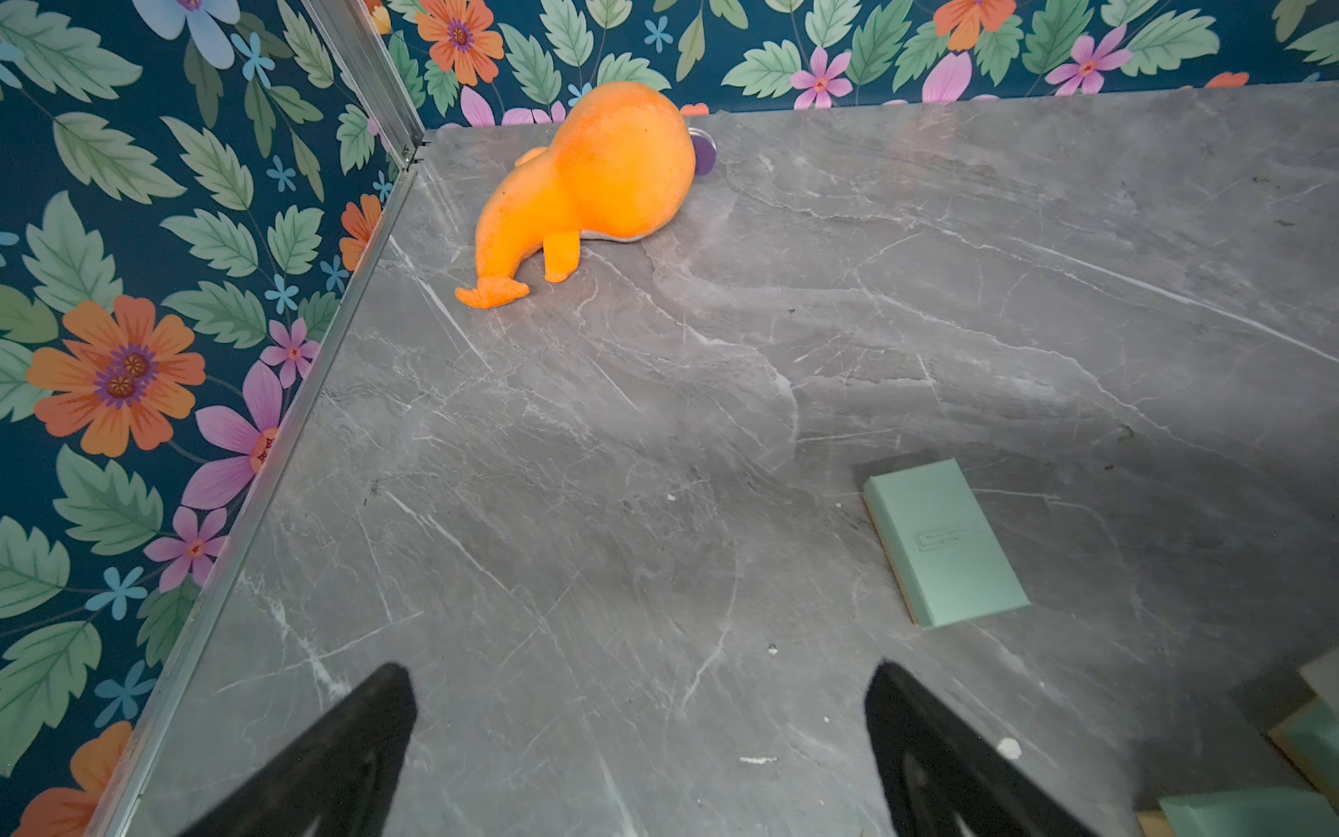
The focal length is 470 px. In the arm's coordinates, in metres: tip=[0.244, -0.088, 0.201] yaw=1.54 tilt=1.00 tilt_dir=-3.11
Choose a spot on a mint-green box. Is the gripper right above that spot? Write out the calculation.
Mint-green box: at (946, 556)
Where the gripper would land: (678, 701)
Error right in the picture: about 0.154 m
Error up in the picture: about 0.066 m
Picture right, in the arm's axes = (cos(yaw), sin(yaw)) = (cos(1.54), sin(1.54)) = (0.031, 1.000)
Picture up, in the arm's axes = (-sin(yaw), cos(yaw)) = (-1.000, 0.031)
Move = error right * picture right + error up * picture up = 0.154 * (0.031, 1.000) + 0.066 * (-1.000, 0.031) = (-0.061, 0.156) m
New position = tip + move = (0.244, -0.088) + (-0.061, 0.156) = (0.183, 0.068) m
Distance to move = sqrt((-0.061)^2 + 0.156^2) = 0.168 m
Lined up (within 0.02 m)? 0.168 >= 0.02, so no
